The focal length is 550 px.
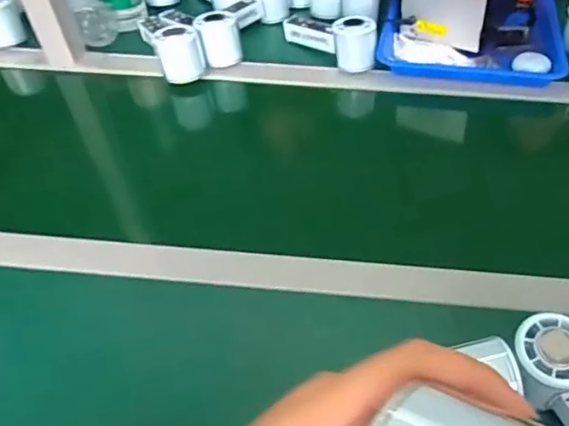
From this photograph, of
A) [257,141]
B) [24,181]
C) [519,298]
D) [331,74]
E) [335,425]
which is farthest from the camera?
[257,141]

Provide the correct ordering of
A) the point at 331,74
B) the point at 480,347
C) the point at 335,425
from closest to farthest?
the point at 335,425 → the point at 480,347 → the point at 331,74

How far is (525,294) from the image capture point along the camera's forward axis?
0.487 meters

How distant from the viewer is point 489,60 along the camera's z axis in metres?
0.745

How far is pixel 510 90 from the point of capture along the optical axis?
714mm

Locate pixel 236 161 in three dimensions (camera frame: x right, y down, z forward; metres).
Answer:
(-0.085, -0.101, 1.134)

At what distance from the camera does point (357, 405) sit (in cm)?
19.8

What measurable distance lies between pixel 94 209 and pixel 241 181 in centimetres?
27.6

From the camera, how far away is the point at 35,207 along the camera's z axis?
101.0 cm

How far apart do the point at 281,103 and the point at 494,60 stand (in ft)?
1.524

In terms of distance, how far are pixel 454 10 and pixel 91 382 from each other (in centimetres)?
62.2

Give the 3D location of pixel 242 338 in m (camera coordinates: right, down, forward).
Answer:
(-0.036, 0.122, 0.544)

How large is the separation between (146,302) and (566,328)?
1.259ft

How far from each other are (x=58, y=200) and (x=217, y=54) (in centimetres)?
43.6

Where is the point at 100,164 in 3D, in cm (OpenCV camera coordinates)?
(-28.0, -7.6, 92.7)

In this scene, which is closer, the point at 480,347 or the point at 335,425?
the point at 335,425

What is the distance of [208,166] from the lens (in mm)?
1126

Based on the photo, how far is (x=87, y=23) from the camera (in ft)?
2.678

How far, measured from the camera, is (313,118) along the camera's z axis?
1096mm

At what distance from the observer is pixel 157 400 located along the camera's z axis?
21.06 inches

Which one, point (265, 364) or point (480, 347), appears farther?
point (265, 364)

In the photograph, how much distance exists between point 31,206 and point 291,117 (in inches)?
19.02

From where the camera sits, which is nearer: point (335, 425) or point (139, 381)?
point (335, 425)
